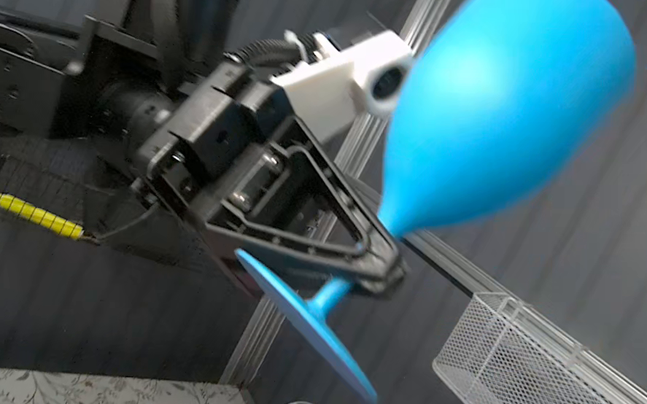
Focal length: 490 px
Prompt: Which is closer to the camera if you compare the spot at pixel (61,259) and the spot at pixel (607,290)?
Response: That's the spot at pixel (607,290).

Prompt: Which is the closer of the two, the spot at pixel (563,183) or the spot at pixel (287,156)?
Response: The spot at pixel (287,156) sits closer.

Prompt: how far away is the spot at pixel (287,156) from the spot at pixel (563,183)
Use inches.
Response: Somewhere around 24.0 inches.

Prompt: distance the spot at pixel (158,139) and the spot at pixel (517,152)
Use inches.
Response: About 5.8 inches, straight-line.

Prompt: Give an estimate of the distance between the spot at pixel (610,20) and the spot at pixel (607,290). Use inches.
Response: They're about 20.7 inches apart.

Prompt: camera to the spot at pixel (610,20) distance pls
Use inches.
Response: The spot at pixel (610,20) sits about 7.9 inches away.

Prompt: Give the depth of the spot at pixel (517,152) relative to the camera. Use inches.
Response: The depth is 7.8 inches.

